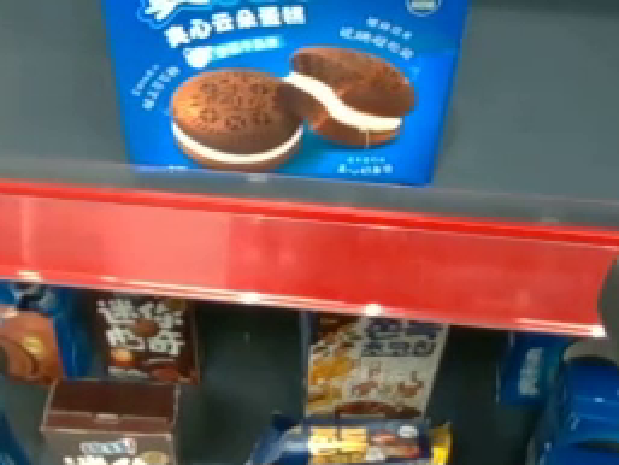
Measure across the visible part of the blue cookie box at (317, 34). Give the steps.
Actual size ~ 10.4 cm
Edge pixels: (107, 34), (463, 34)
Size in pixels = 463 - 107 = 356 px
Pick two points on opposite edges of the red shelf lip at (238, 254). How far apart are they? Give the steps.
Actual size ~ 3.5 cm
Edge pixels: (234, 298), (243, 200)
Size in pixels = sqrt((243 - 234)**2 + (298 - 200)**2) = 98 px
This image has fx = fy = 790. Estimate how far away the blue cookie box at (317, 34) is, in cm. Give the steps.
Depth = focal length * actual size / size in pixels = 790 * 10.4 / 356 = 23.1 cm
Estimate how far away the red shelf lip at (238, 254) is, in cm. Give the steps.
Depth = focal length * actual size / size in pixels = 790 * 3.5 / 98 = 28.2 cm
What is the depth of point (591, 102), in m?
0.289
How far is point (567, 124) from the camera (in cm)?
28.3
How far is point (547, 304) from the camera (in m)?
0.252
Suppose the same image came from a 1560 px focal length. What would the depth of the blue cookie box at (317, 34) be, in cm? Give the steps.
Depth = focal length * actual size / size in pixels = 1560 * 10.4 / 356 = 45.6 cm
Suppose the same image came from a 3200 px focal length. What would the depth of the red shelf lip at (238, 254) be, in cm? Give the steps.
Depth = focal length * actual size / size in pixels = 3200 * 3.5 / 98 = 114.3 cm
